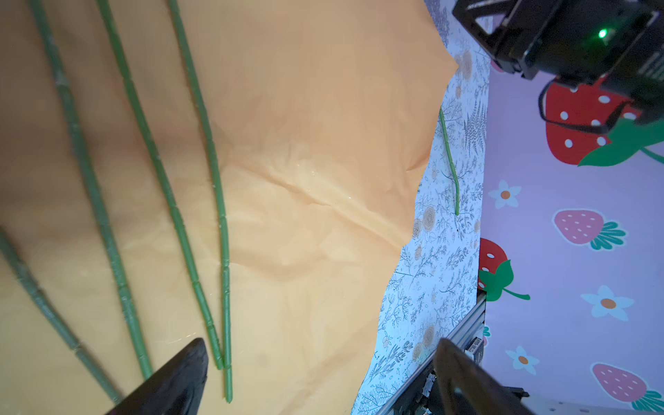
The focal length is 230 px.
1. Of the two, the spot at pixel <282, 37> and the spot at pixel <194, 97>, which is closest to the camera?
Looking at the spot at pixel <282, 37> and the spot at pixel <194, 97>, what sits nearer the lens is the spot at pixel <194, 97>.
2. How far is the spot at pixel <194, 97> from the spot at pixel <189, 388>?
The estimated distance from the spot at pixel <189, 388> to the spot at pixel <194, 97> is 15.1 centimetres.
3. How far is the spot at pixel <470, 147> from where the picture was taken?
The spot at pixel <470, 147> is at a depth of 44.8 centimetres.
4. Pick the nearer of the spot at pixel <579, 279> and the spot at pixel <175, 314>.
Depth-wise, of the spot at pixel <579, 279> and the spot at pixel <175, 314>, the nearer is the spot at pixel <175, 314>.
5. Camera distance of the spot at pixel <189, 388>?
From the viewpoint of this photo, the spot at pixel <189, 388> is 8.0 centimetres away.
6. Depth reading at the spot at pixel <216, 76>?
From the lens, the spot at pixel <216, 76> is about 15.8 centimetres away.
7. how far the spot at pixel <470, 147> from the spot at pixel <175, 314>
The straight-line distance between the spot at pixel <470, 147> and the spot at pixel <175, 314> is 51.7 centimetres.
